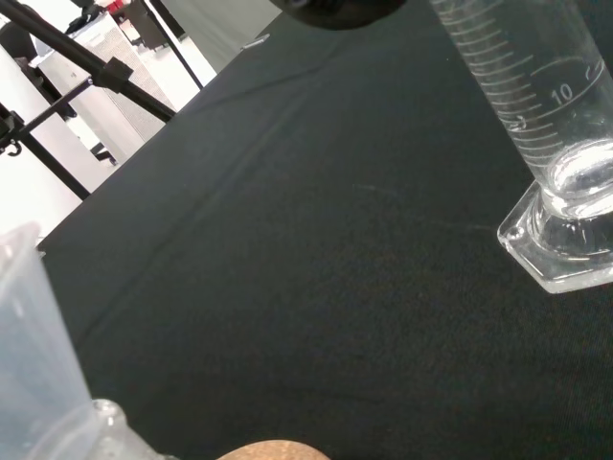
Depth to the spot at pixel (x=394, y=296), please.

10.3 inches

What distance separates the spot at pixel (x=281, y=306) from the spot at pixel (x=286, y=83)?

13.6 inches

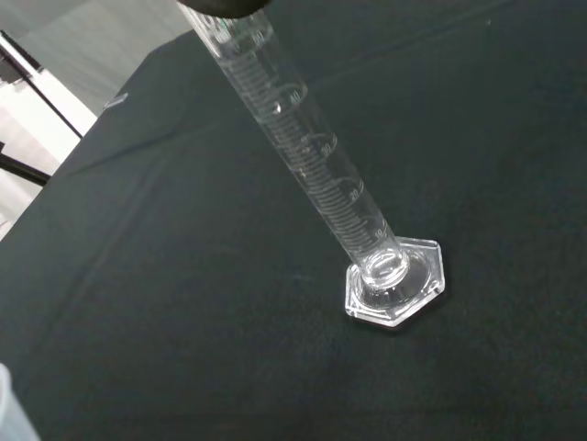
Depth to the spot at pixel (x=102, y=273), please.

19.9 inches

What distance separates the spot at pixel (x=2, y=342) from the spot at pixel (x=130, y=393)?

8.3 inches

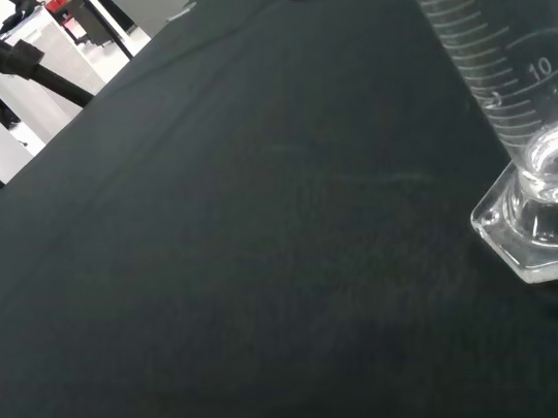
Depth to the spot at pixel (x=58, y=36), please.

98.2 inches

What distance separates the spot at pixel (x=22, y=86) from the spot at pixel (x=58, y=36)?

9.6 inches

